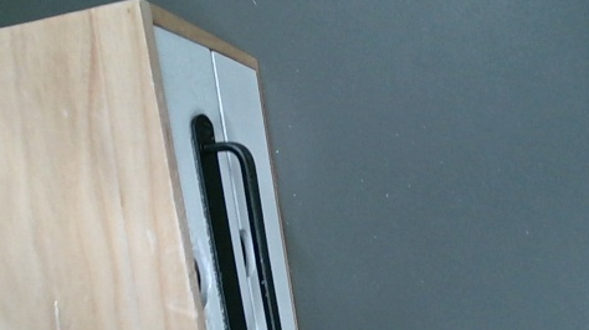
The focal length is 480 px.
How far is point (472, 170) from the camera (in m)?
0.461
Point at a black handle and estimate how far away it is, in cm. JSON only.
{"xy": [208, 148], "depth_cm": 32.8}
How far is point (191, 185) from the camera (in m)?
0.316
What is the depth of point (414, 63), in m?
0.454
